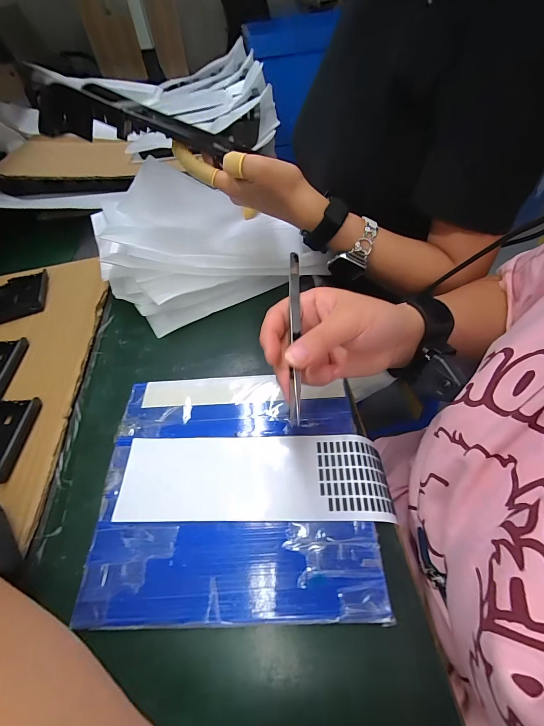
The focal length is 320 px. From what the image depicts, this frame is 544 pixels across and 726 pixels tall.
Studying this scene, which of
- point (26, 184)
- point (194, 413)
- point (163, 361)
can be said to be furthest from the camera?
point (26, 184)

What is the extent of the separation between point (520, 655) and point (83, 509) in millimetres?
278

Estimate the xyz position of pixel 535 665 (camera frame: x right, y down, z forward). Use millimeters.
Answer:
(96, 111, 118)

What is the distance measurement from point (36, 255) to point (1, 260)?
52mm

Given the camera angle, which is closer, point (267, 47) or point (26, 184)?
point (26, 184)

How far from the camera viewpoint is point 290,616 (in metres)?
0.204

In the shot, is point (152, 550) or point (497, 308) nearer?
point (152, 550)

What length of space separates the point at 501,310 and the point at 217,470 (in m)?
0.296

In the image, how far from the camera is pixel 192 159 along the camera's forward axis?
1.057ft

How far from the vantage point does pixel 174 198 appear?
1.409 ft

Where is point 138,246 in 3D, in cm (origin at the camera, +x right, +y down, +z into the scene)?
(-13.7, -12.0, 33.2)

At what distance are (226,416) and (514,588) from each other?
219mm

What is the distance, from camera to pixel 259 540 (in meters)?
0.229

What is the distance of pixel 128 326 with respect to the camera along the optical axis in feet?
1.279

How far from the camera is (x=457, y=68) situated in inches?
11.29

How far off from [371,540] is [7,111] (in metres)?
0.903

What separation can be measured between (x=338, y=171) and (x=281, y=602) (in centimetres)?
45.7

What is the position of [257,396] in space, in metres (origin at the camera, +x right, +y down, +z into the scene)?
(-0.014, 0.032, 0.305)

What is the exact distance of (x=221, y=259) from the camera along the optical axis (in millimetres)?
360

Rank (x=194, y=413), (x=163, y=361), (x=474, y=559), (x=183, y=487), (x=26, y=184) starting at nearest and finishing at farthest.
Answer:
(x=474, y=559) → (x=183, y=487) → (x=194, y=413) → (x=163, y=361) → (x=26, y=184)

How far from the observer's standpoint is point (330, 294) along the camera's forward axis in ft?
0.800

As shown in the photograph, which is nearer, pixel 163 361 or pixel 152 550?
pixel 152 550

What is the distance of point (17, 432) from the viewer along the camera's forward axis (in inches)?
11.40
